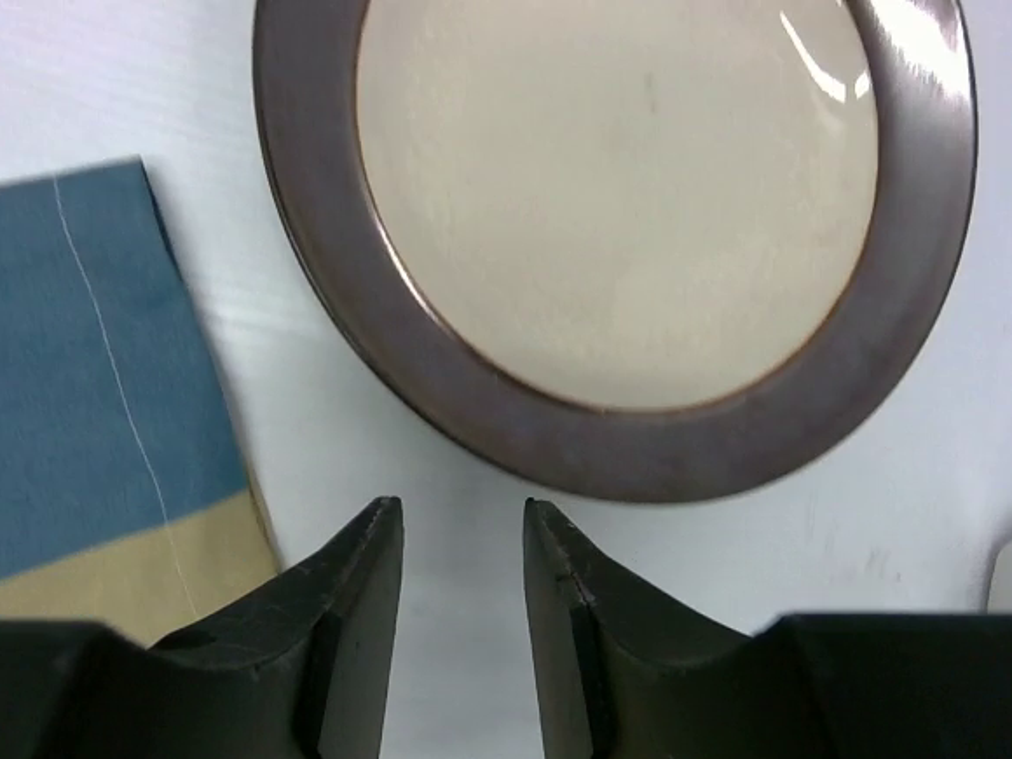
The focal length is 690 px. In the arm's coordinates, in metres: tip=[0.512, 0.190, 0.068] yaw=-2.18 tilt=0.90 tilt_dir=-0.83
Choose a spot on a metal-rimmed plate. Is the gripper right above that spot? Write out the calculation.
Metal-rimmed plate: at (728, 445)
Going straight down, the gripper lands at: (410, 488)
Error right in the image: about 0.092 m
Error up in the image: about 0.012 m
Image right, in the arm's axes = (cos(yaw), sin(yaw)) = (cos(-2.18), sin(-2.18)) = (-0.572, -0.820)
Image up, in the arm's axes = (-sin(yaw), cos(yaw)) = (0.820, -0.572)
Move = error right * image right + error up * image up = 0.092 * (-0.572, -0.820) + 0.012 * (0.820, -0.572) = (-0.043, -0.082) m
New position = tip + move = (0.512, 0.190) + (-0.043, -0.082) = (0.469, 0.108) m
Length of the move = sqrt((-0.043)^2 + (-0.082)^2) = 0.093 m
Lined up (within 0.02 m)? 0.093 >= 0.02, so no
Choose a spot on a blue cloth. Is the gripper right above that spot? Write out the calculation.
Blue cloth: at (30, 471)
Going straight down, the gripper lands at: (410, 488)
Error right in the image: about -0.103 m
Error up in the image: about 0.008 m
Image right, in the arm's axes = (cos(yaw), sin(yaw)) = (cos(-2.18), sin(-2.18)) = (-0.572, -0.820)
Image up, in the arm's axes = (-sin(yaw), cos(yaw)) = (0.820, -0.572)
Move = error right * image right + error up * image up = -0.103 * (-0.572, -0.820) + 0.008 * (0.820, -0.572) = (0.065, 0.080) m
New position = tip + move = (0.512, 0.190) + (0.065, 0.080) = (0.577, 0.270) m
Length of the move = sqrt(0.065^2 + 0.080^2) = 0.103 m
Lined up (within 0.02 m)? 0.103 >= 0.02, so no
